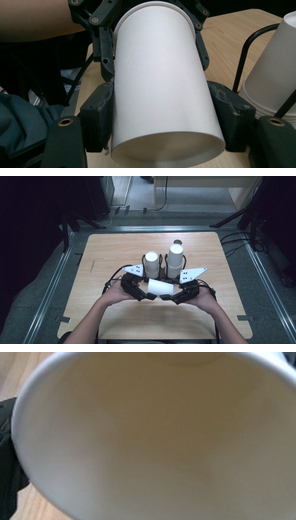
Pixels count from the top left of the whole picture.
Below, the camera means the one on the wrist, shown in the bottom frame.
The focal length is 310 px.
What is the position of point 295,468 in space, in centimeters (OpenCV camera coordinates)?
(3.5, 0.8, 7.8)

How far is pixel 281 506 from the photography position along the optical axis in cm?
8.0

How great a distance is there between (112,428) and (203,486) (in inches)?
1.37

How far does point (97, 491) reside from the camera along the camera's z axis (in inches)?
3.69

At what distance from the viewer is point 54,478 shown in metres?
0.09

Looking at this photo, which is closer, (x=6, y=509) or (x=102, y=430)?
(x=6, y=509)

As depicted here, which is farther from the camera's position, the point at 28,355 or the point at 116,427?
the point at 28,355

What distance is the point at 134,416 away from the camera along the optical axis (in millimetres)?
112

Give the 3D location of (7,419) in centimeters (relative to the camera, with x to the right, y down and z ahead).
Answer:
(-3.7, -0.4, 7.8)

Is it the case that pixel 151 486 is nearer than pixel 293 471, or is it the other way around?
pixel 293 471

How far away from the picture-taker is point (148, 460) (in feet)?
0.34

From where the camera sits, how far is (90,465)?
9.5cm

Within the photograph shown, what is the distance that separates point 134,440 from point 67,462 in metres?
0.03

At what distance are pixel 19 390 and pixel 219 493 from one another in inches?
8.39

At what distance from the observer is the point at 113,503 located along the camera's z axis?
0.10 m

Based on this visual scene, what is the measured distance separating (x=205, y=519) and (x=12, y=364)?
23.8 centimetres

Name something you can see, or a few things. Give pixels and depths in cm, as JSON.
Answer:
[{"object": "cup", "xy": [177, 437], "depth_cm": 11.0}]

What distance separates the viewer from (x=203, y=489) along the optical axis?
9.7cm
